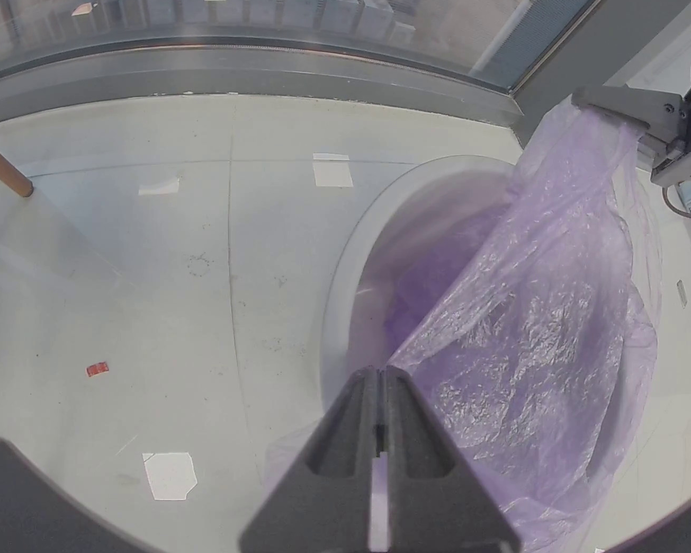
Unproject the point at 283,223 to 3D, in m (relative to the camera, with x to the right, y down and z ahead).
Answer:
(-0.082, -0.067, 0.353)

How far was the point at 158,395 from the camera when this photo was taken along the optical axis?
26.7 cm

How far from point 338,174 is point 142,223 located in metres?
0.281

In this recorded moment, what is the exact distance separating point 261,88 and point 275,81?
0.086 ft

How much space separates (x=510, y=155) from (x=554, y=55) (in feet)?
0.861

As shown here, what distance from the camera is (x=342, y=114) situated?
43.4 centimetres

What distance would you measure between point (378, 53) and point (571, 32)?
0.434 metres

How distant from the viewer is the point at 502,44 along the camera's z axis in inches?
15.45

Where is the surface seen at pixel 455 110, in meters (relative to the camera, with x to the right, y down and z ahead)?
(0.234, -0.349, 0.489)

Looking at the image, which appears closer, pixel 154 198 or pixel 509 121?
pixel 154 198

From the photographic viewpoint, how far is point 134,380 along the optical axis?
0.856 feet

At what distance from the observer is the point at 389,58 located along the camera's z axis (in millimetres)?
432

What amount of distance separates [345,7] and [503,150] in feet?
1.541

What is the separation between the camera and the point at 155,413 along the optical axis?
0.261 m

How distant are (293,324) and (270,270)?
0.234ft

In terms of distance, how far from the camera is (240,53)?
346mm

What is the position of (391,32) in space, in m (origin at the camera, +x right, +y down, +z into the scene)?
(0.077, -0.442, 0.376)

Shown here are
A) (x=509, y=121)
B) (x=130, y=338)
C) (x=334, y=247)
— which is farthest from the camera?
(x=509, y=121)

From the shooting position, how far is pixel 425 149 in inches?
18.51

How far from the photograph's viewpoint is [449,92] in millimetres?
461

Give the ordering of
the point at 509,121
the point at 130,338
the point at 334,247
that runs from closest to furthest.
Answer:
the point at 130,338 → the point at 334,247 → the point at 509,121

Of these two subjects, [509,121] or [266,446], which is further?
[509,121]
